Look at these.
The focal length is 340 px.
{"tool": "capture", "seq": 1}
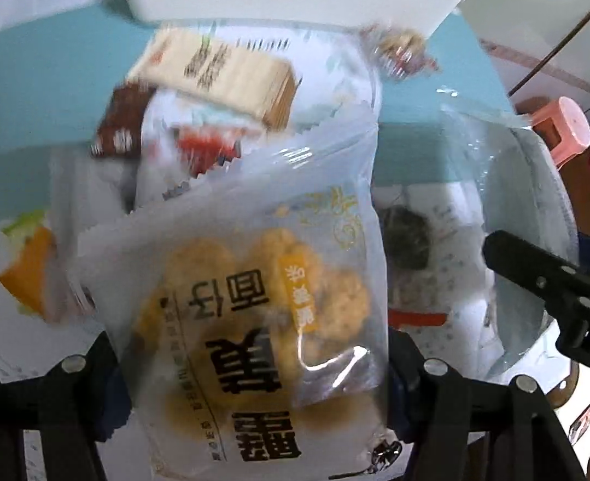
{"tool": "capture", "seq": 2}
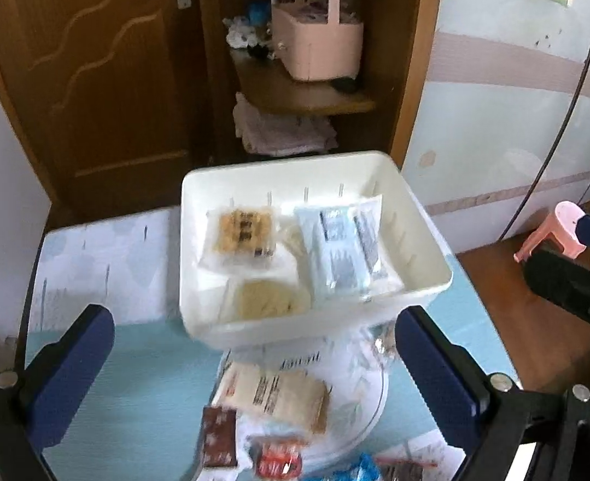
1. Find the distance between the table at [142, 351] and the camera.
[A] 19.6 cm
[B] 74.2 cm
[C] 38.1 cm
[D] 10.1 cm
C
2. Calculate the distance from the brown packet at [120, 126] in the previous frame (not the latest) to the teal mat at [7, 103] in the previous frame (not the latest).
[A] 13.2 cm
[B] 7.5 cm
A
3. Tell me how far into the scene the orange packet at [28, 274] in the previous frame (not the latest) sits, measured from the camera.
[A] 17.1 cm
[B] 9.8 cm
A
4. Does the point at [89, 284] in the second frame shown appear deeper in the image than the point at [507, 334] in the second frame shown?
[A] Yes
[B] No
B
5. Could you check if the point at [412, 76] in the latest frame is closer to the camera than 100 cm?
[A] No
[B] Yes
B
